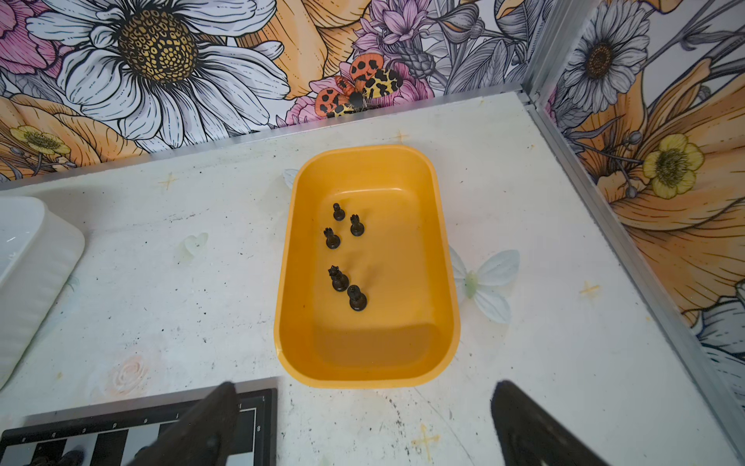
* **the yellow tub seen at (383, 335) separation from fingertips:** 192 mm
* **gripper advance to level with the board seen at (258, 403):** 102 mm
* **the board seen at (258, 403) left-right relation to gripper:** Left
* **fingers-to-board seen at (258, 403) vertical offset, gripper frame:** Down 153 mm
